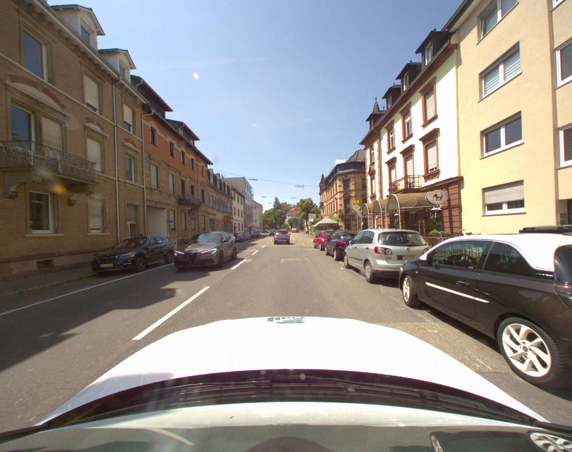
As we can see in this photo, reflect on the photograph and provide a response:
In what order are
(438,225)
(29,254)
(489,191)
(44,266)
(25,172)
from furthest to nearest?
1. (438,225)
2. (489,191)
3. (44,266)
4. (29,254)
5. (25,172)

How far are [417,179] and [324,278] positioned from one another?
521 inches

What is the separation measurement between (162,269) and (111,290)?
3786 millimetres

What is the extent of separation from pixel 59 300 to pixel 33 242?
5678 millimetres

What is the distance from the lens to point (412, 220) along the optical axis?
1817cm

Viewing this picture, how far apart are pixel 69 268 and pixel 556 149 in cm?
2035

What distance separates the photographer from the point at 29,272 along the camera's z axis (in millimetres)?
8940

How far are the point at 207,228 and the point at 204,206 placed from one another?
9.25 ft

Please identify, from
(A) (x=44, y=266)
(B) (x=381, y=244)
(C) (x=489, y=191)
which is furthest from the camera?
(C) (x=489, y=191)

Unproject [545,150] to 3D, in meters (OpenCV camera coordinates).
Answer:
(9.38, -2.70, 8.49)

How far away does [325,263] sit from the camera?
10.5 meters

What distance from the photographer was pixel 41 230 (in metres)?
9.67

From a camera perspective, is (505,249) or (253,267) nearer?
(505,249)

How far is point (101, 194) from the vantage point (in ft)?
41.6

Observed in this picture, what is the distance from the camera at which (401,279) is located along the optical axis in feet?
16.5

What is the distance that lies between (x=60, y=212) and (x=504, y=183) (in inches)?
781

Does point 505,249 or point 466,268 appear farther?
point 466,268

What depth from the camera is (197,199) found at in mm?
23918

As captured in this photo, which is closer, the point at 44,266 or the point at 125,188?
the point at 44,266

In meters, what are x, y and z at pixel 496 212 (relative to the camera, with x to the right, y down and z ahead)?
(9.61, -0.58, 10.66)

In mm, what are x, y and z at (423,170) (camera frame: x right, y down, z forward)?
(9323, -3730, 15789)

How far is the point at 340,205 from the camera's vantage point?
134 ft

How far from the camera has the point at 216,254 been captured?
9.85 metres
